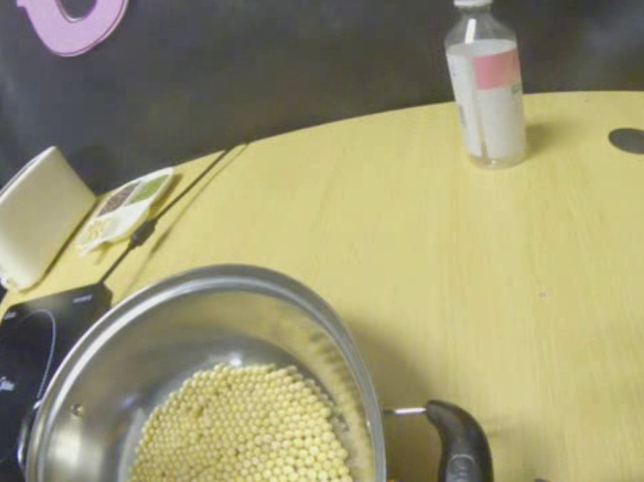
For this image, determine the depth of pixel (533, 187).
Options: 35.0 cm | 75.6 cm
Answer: 35.0 cm
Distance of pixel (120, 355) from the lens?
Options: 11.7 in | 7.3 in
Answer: 11.7 in
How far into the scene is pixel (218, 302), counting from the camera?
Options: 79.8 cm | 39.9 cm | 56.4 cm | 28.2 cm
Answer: 28.2 cm
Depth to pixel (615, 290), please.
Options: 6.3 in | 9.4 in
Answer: 9.4 in
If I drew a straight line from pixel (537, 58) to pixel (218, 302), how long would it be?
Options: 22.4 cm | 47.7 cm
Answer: 47.7 cm
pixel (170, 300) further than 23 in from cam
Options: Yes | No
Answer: No
